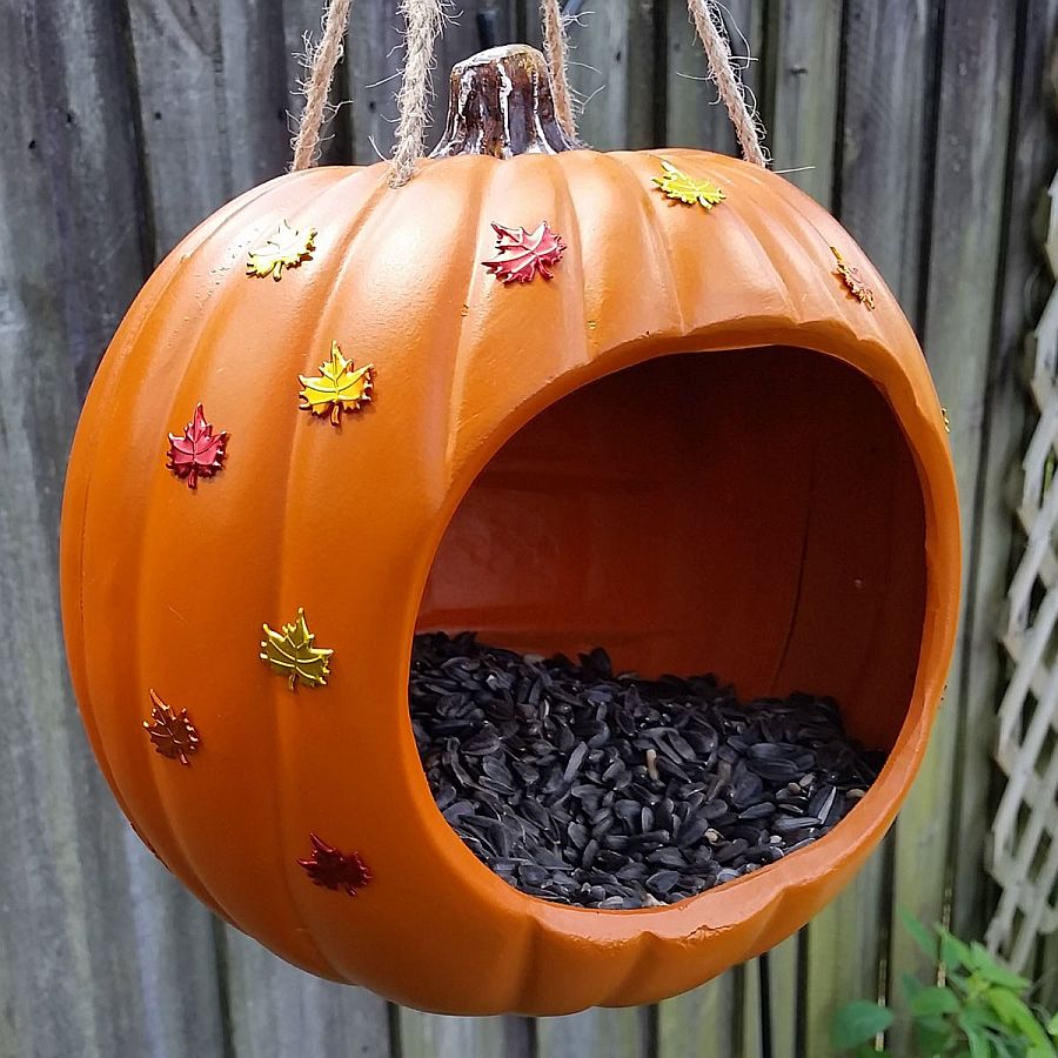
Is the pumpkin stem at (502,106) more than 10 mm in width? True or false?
true
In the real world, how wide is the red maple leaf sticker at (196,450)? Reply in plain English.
To grasp the red maple leaf sticker at (196,450), the gripper must open about 15 mm.
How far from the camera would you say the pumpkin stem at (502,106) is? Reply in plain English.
Relative to the camera, the pumpkin stem at (502,106) sits at a depth of 403 mm.
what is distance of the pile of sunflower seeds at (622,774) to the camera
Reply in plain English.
The range from the camera to the pile of sunflower seeds at (622,774) is 461 mm.
